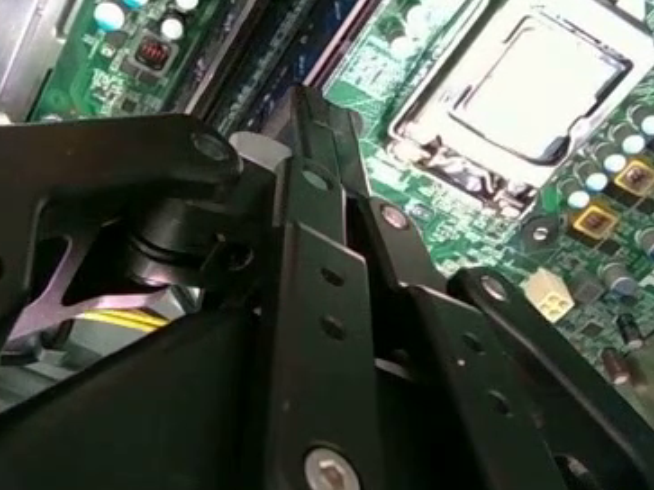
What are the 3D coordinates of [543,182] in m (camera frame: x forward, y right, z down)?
(0.218, 0.064, -0.019)

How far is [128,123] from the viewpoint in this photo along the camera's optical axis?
0.346ft

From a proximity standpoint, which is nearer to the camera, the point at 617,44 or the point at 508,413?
the point at 508,413

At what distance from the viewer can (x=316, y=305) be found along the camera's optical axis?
86mm

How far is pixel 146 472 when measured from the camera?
6.4 cm

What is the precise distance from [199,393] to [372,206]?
63 millimetres

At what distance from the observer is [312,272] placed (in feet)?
0.303

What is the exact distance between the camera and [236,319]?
88 mm

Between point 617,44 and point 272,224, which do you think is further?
point 617,44

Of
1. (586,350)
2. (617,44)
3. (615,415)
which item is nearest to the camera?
(615,415)

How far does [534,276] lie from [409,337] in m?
0.157

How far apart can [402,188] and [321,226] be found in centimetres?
12.0

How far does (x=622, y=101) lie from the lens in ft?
0.688

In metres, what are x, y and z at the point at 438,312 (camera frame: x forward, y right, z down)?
(0.100, 0.015, 0.009)

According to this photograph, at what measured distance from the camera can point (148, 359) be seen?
2.97 inches

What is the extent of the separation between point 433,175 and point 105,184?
5.54 inches

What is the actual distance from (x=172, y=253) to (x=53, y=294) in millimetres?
20

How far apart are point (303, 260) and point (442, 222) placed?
145 millimetres

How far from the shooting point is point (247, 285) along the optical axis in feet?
0.338

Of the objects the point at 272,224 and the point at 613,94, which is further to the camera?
the point at 613,94

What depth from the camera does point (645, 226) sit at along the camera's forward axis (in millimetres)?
237

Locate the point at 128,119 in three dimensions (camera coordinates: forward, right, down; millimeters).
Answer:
(106, -31, -19)

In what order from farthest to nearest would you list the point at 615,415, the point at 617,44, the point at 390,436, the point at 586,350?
the point at 586,350, the point at 617,44, the point at 615,415, the point at 390,436
